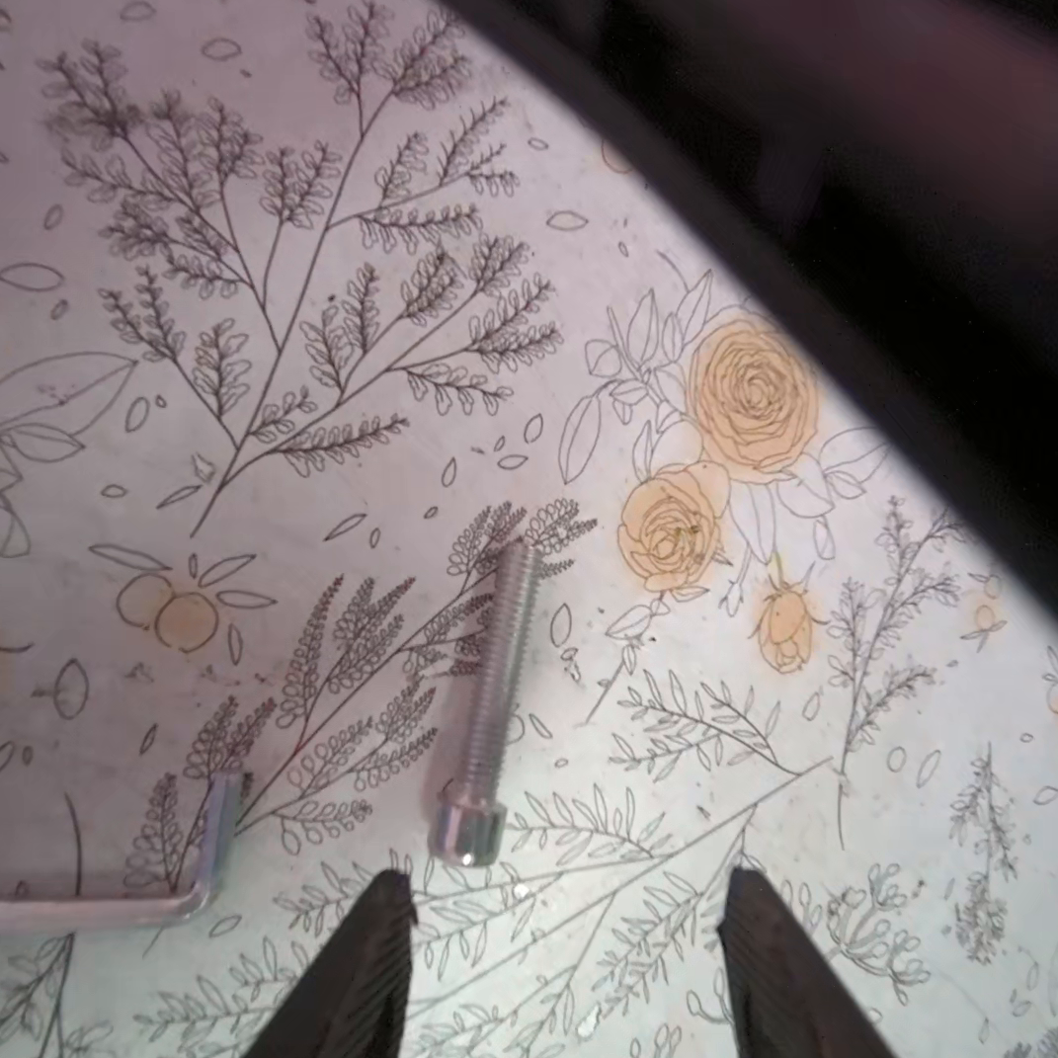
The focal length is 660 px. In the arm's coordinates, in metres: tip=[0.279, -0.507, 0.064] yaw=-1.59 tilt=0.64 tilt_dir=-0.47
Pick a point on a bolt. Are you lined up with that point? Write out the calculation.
Bolt: pixel (465, 838)
Where the gripper would land, going straight down: (505, 819)
Gap right in the picture ≈ -0.008 m
Gap up in the picture ≈ -0.002 m
Picture right, in the arm's axes = (cos(yaw), sin(yaw)) = (cos(-1.59), sin(-1.59)) = (-0.019, -1.000)
Picture up, in the arm's axes = (-sin(yaw), cos(yaw)) = (1.000, -0.019)
Move = gap right * picture right + gap up * picture up = -0.008 * (-0.019, -1.000) + (-0.002) * (1.000, -0.019) = (-0.002, 0.008) m
Goal = tip + move = (0.279, -0.507) + (-0.002, 0.008) = (0.277, -0.499) m
Length of the move = sqrt((-0.002)^2 + 0.008^2) = 0.008 m
Lined up (within 0.02 m)? 0.008 < 0.02, so yes
